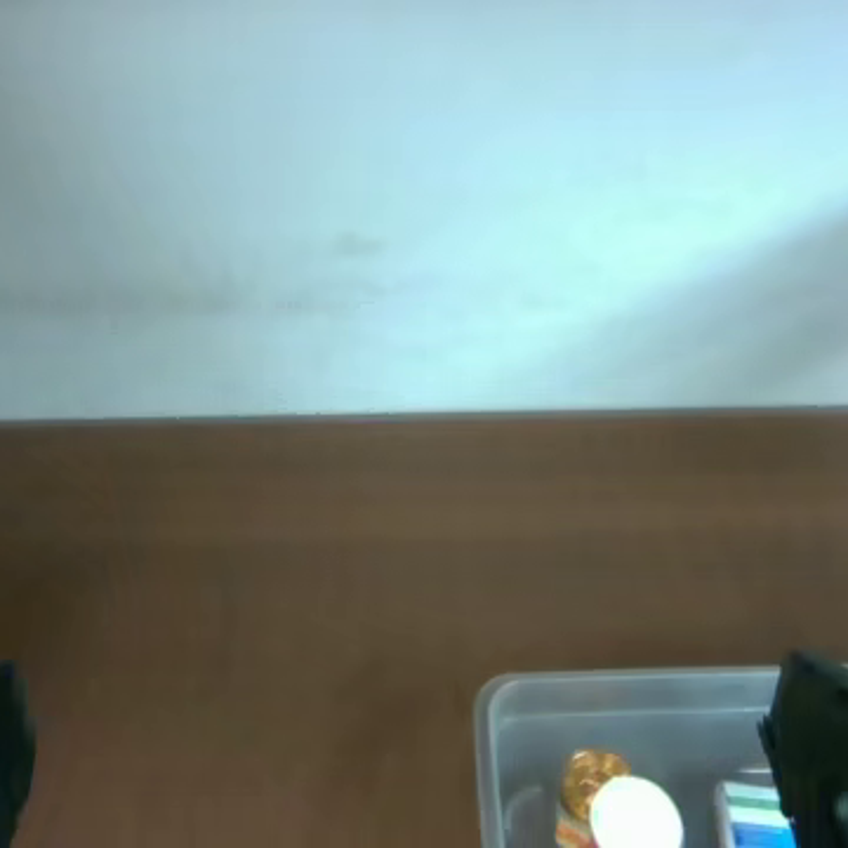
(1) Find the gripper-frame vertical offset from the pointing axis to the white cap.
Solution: down by 19.6 cm
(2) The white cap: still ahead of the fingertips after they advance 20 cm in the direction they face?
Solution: no
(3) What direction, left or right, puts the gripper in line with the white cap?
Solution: right
